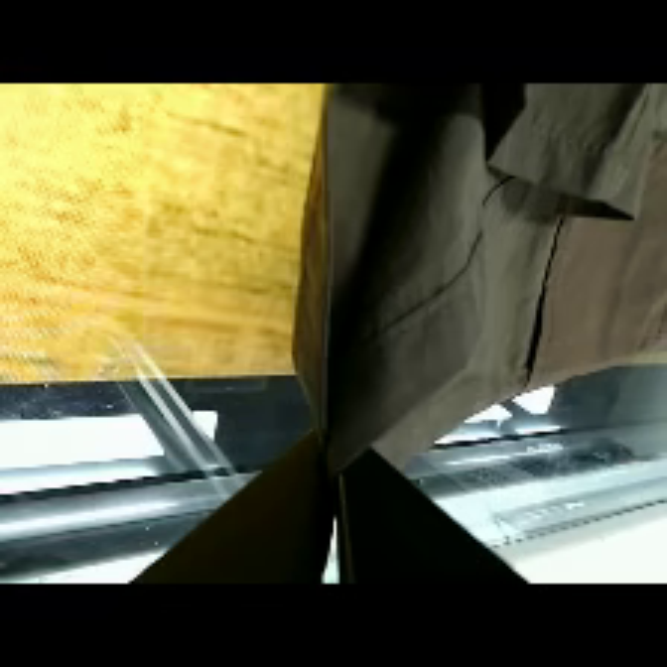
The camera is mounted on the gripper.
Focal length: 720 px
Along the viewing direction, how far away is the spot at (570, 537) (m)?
About 0.39 m.
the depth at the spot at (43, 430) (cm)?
Its depth is about 18 cm.
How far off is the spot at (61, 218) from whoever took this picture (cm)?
16 cm, roughly.
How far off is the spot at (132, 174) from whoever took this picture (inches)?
About 6 in.
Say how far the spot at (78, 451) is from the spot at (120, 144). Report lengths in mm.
Straight line: 83 mm.
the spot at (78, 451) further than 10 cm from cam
Yes
